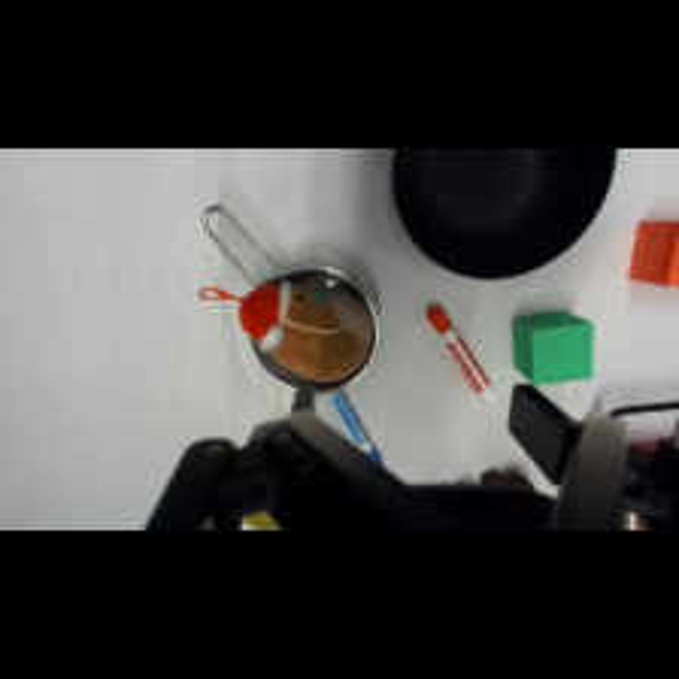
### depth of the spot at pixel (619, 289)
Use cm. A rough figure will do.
37 cm

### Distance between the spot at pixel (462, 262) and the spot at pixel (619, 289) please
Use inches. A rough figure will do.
7 in

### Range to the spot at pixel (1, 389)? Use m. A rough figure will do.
0.46 m

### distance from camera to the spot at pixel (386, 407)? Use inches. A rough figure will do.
17 in

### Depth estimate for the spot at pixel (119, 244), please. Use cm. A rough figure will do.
40 cm

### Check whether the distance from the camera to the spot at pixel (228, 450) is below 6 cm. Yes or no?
No

